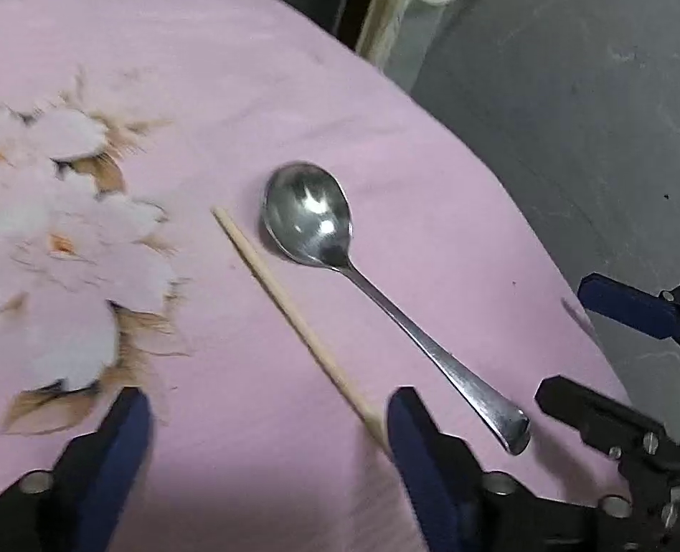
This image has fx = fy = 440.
Input: How far back from the lens is the single wooden chopstick at <298, 320> in metres? Round it. Don't guess: give not visible if it isn't shown.
Output: About 0.16 m from the camera.
Input: Next, the distance between the spot at <404, 165> and the spot at <30, 168>. Report lengths in metres. Round it.
Output: Around 0.20 m.
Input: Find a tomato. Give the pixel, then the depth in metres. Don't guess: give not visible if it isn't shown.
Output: not visible
Input: Locate a pink flowered tablecloth with one point. Don't guess: give not visible if it isn't shown.
Output: <189, 84>
Input: Could you estimate how far the spot at <227, 170> is from the camera in metres? Round it.
Output: I'd say 0.20 m.
Input: Where in the image do you see the metal spoon, and how far from the camera (in metres)? Don't guess: give not visible if it isn't shown.
Output: <376, 292>, 0.19 m
